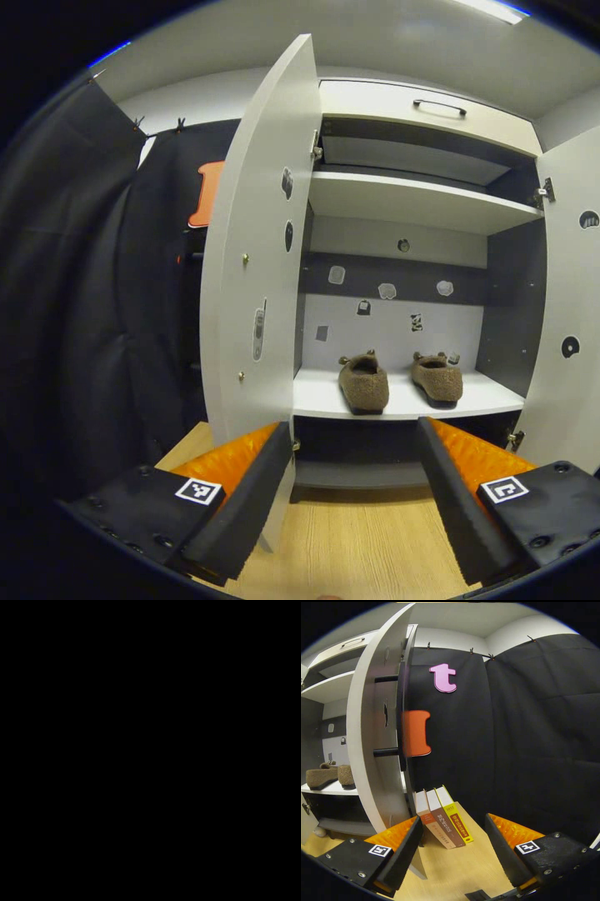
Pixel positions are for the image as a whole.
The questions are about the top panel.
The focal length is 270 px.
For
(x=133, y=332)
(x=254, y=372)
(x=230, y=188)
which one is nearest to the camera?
(x=230, y=188)

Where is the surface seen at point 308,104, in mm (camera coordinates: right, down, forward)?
(-7, -333, 300)

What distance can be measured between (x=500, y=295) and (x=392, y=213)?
38.3 cm

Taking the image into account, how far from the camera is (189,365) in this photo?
0.987 metres

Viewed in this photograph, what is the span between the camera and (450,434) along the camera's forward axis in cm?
10.6

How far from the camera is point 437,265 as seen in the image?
2.207 ft

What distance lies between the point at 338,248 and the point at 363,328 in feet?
0.837

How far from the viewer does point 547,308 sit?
1.161 feet

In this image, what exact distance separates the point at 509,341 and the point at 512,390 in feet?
0.459

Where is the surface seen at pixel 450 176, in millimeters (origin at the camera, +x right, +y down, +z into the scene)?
(415, -413, 602)

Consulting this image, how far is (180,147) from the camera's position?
3.151 ft

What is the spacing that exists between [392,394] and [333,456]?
0.837 ft

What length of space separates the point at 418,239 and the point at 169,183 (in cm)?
101.9

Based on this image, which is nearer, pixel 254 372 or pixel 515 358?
pixel 254 372

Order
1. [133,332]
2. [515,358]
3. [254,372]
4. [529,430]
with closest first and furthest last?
[254,372], [529,430], [515,358], [133,332]

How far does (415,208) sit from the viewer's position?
54.6cm

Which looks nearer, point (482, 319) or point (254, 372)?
point (254, 372)

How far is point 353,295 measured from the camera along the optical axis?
0.705 metres

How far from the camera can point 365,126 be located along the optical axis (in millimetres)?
446

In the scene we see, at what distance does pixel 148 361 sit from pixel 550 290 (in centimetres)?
131.6

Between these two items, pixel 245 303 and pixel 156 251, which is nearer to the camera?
pixel 245 303

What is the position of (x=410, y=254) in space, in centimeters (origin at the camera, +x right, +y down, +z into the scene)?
(30.3, -14.9, 68.5)

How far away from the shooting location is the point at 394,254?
69.1 centimetres
